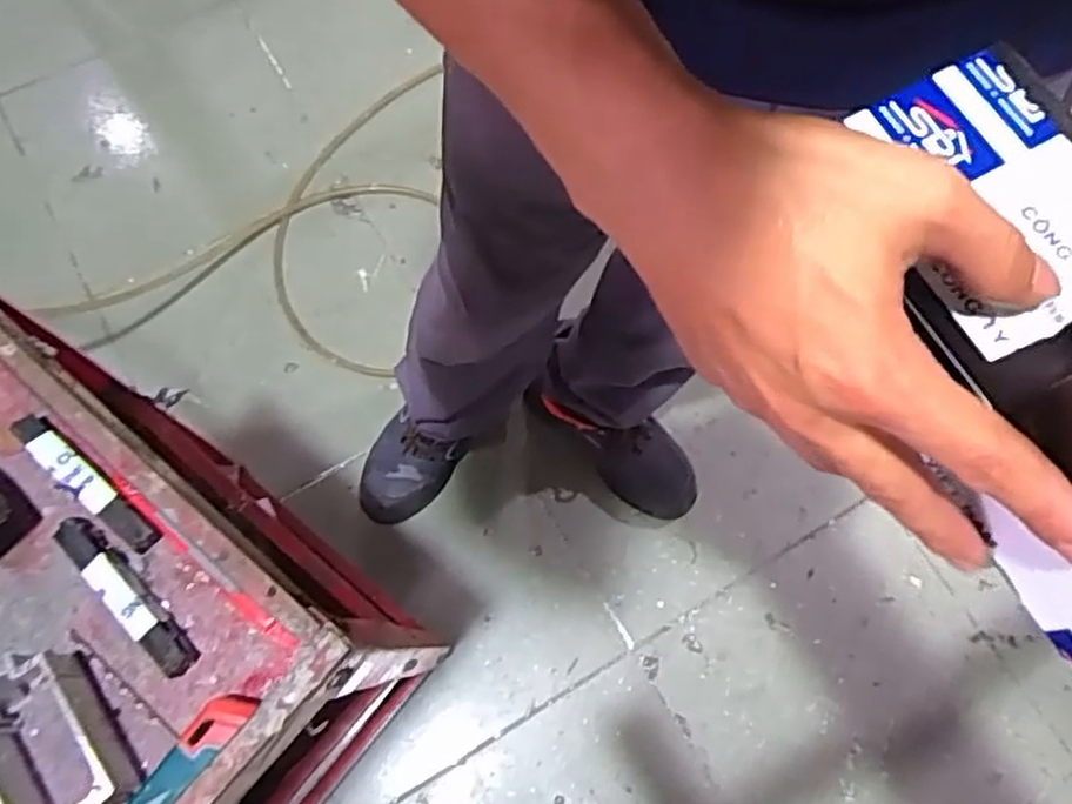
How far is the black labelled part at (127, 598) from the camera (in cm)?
41.8
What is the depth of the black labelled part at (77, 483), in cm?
43.5
